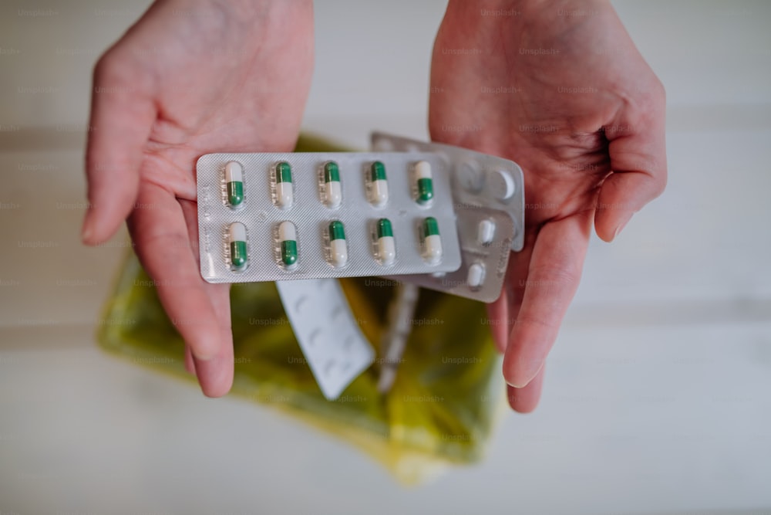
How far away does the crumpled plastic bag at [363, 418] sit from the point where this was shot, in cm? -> 41.1 centimetres
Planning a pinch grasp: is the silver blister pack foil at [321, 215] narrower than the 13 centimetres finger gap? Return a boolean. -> true
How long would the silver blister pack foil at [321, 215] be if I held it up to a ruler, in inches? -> 4.2 inches
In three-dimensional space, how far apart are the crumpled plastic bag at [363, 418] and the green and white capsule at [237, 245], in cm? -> 12.1 centimetres
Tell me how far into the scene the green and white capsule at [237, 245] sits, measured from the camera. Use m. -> 0.336 metres
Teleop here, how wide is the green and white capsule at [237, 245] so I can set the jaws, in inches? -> 0.3 inches
